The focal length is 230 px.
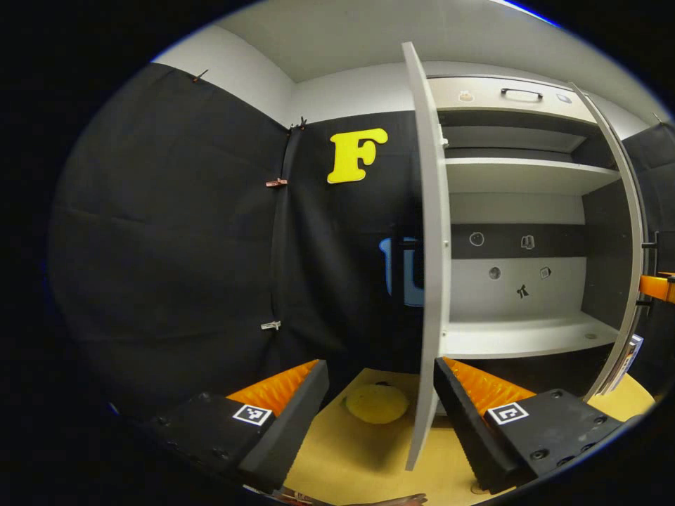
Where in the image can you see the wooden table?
[353,463]

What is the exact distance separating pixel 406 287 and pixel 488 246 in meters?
0.432

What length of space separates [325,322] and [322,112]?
1321 millimetres

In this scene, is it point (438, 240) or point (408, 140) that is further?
point (408, 140)

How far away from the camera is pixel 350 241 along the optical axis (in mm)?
1005

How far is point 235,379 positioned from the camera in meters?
0.718

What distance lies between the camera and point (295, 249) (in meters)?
1.046

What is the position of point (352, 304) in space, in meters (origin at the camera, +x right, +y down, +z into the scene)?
(0.065, 0.271, 1.013)

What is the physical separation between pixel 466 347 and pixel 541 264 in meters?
0.402

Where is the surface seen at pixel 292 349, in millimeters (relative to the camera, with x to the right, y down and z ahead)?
(-235, 525, 992)

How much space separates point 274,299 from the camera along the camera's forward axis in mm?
991

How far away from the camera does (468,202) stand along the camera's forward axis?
58.7 centimetres

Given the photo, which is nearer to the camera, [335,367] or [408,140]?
[408,140]

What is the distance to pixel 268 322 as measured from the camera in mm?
945

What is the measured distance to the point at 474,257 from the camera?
1.917ft

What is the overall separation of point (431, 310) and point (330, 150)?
108.7 centimetres

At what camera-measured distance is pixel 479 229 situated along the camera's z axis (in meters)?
0.576
